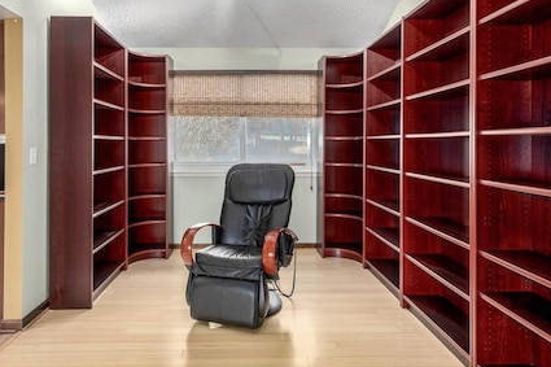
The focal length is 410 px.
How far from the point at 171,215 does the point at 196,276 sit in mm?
1945

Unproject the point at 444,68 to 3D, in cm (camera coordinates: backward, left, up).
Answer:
(-301, -121, 84)

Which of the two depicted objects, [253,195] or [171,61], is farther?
[171,61]

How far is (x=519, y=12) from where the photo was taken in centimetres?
191

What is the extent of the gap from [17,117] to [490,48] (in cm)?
278

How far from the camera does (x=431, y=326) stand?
2.78 meters

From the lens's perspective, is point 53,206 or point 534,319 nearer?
point 534,319

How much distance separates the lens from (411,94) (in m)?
3.01

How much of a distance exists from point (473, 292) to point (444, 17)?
6.19 ft

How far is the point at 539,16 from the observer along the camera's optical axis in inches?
78.9

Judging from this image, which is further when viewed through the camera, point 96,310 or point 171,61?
point 171,61

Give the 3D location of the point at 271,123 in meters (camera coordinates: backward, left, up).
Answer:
(-4.76, 0.06, 0.71)

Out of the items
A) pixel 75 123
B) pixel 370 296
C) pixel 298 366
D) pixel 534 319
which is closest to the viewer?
pixel 534 319

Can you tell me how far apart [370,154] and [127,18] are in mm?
2794

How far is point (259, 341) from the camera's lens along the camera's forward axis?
2.54 metres

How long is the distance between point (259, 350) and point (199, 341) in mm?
379

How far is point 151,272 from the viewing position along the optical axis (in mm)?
3769

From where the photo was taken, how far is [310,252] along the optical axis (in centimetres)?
461

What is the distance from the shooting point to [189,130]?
185 inches

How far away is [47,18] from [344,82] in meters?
2.94

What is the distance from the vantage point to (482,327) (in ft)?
7.26

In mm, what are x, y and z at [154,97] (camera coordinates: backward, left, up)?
(-4268, 1317, 932)

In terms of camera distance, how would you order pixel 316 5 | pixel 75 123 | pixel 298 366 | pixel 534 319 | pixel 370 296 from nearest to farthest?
pixel 534 319, pixel 298 366, pixel 75 123, pixel 370 296, pixel 316 5
